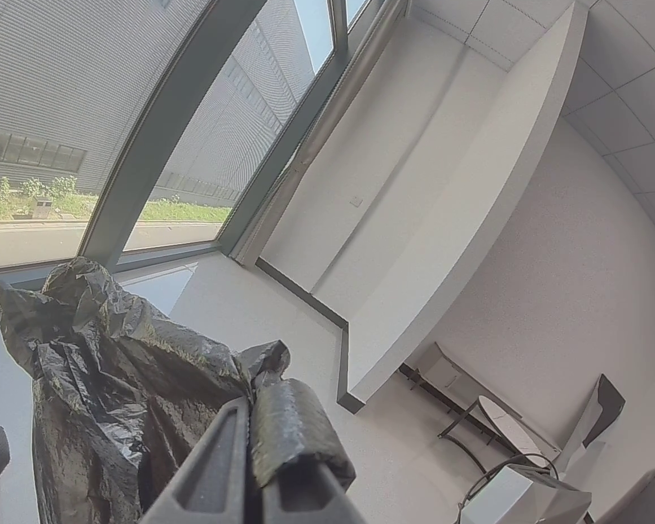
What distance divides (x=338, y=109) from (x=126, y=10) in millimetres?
1919

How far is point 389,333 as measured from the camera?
1.701 metres

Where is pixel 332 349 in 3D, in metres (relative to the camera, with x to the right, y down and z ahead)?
(0.055, 0.664, 2.235)

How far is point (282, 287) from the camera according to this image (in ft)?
8.913

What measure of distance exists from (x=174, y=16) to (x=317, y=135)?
165.2cm

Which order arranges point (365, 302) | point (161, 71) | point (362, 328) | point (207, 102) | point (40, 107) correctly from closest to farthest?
point (40, 107)
point (161, 71)
point (207, 102)
point (362, 328)
point (365, 302)

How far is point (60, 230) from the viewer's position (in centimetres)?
80.1

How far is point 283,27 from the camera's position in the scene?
4.370 feet

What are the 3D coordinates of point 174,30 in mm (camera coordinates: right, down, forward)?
(-492, -837, 758)

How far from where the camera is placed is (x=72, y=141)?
652mm

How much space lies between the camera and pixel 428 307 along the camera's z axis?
1521 millimetres

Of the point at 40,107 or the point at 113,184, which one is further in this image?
the point at 113,184

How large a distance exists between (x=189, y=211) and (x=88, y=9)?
1.344 m

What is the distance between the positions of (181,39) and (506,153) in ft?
5.836

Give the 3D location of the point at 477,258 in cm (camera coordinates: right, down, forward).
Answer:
(76.5, -1.4, 147.6)

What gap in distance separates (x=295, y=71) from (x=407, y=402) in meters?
2.622

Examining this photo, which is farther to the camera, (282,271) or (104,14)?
(282,271)

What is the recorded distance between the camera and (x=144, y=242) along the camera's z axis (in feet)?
4.640

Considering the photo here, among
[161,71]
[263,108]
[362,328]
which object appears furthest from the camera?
[362,328]

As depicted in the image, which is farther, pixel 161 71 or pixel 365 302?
pixel 365 302

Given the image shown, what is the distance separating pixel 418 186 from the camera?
2.602m

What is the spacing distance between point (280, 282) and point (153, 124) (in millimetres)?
2033

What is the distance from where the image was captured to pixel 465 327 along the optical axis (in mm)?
2713
